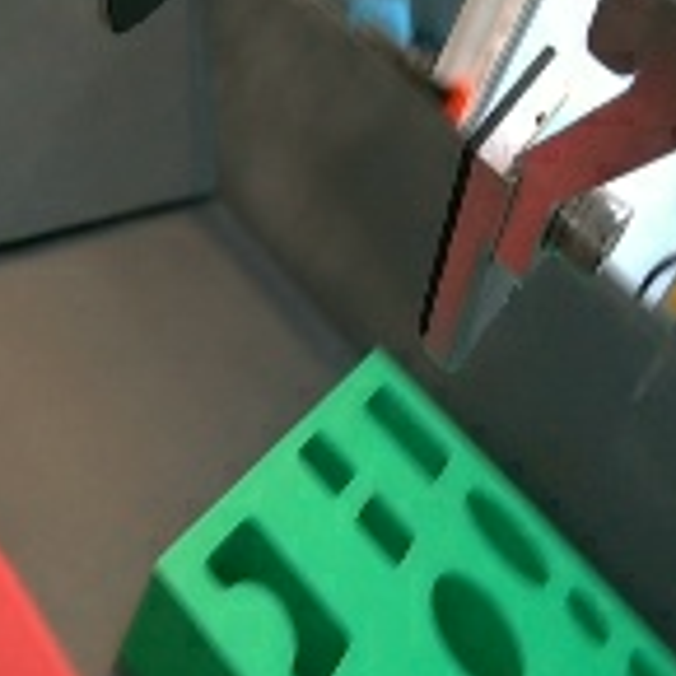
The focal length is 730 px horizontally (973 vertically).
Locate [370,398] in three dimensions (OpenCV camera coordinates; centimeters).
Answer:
(1.9, 2.8, 46.1)

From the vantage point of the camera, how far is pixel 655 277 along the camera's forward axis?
548 millimetres

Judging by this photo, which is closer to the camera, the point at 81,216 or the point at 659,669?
the point at 659,669

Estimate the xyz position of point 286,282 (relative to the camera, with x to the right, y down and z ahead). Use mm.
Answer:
(-42, -34, 584)

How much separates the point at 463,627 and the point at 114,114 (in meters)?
0.347

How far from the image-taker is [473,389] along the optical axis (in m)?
0.538

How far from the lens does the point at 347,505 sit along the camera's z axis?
0.380 metres

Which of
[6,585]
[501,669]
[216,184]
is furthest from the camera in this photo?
[216,184]

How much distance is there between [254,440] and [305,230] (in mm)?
177

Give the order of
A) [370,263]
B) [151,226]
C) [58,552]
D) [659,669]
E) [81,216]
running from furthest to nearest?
1. [370,263]
2. [151,226]
3. [81,216]
4. [659,669]
5. [58,552]

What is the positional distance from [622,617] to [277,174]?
338mm

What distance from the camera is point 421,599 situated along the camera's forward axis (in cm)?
36.8

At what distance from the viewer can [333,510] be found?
0.373 metres

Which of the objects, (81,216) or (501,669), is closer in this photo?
(501,669)

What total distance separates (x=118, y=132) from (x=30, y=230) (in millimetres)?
101

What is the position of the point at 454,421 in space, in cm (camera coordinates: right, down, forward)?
(8.2, 4.5, 54.3)

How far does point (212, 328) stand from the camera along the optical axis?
0.496 metres

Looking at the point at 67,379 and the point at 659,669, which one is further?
the point at 659,669

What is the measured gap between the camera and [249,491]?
0.348 meters

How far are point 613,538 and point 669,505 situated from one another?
3.8cm

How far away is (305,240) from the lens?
58.6 centimetres

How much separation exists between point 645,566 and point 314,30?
1.219 feet

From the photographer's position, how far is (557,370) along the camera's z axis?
518 millimetres
